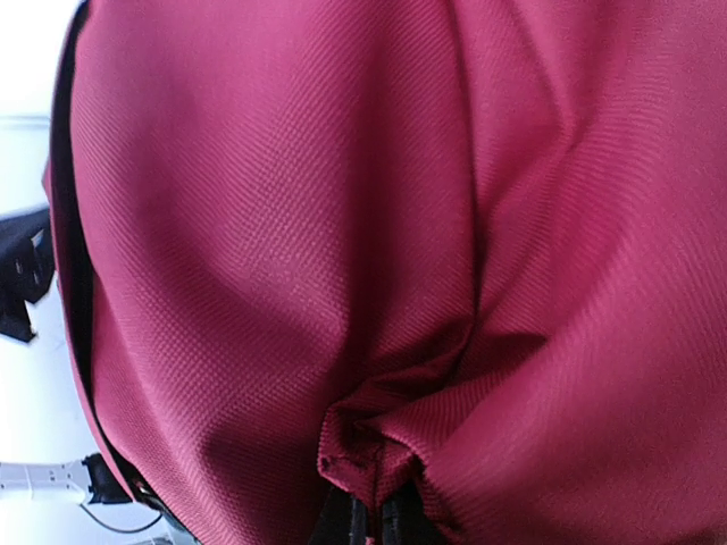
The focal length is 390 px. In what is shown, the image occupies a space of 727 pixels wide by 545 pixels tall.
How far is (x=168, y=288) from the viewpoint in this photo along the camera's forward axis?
84 mm

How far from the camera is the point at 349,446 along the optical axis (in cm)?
7.9

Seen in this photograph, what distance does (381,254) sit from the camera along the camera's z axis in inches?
3.39

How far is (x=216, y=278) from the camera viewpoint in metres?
0.086

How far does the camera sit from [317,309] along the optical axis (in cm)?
8.3

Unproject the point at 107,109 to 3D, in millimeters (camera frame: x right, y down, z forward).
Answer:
(-76, -46, 87)

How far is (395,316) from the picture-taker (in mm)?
89

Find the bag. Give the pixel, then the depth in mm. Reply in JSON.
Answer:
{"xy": [284, 226], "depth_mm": 82}

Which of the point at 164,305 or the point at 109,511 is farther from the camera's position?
the point at 109,511

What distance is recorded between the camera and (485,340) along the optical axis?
0.298 ft

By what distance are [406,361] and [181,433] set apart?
5.8 cm

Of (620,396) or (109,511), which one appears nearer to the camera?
(620,396)

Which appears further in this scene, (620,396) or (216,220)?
(216,220)

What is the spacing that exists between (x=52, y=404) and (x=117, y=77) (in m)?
0.863

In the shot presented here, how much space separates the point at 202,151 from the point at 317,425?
0.072 meters

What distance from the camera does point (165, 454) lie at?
88 mm

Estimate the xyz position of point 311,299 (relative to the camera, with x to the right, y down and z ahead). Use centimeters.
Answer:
(-1.2, 0.6, 8.3)

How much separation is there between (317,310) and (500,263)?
0.045m
